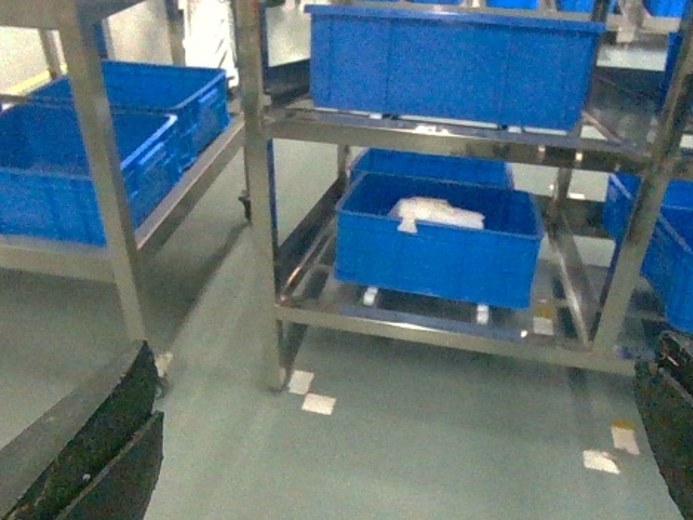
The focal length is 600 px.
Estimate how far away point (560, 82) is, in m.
0.935
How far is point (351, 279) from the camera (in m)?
1.298
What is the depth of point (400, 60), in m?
0.987
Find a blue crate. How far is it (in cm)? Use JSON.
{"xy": [484, 265], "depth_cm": 120.7}
